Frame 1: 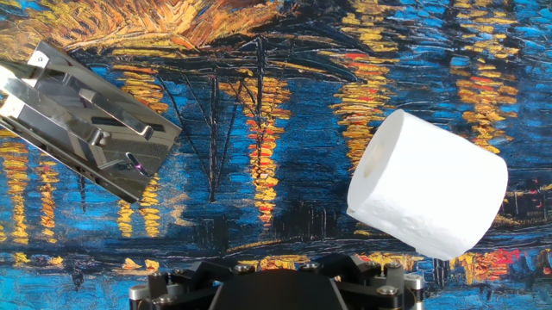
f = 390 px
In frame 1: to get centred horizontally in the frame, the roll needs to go left.
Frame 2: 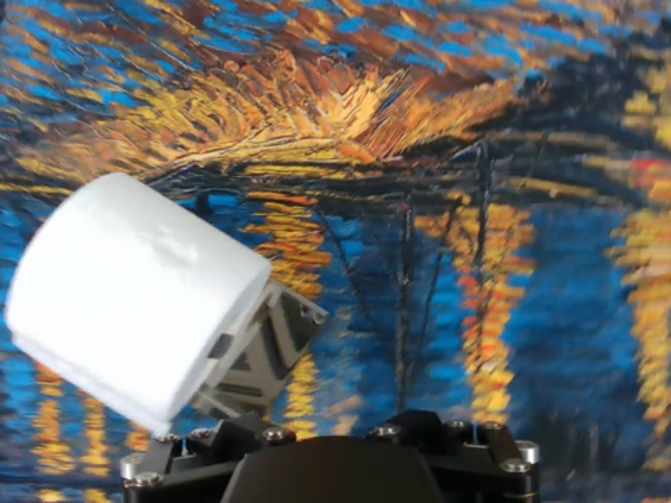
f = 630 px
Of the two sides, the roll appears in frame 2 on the left.
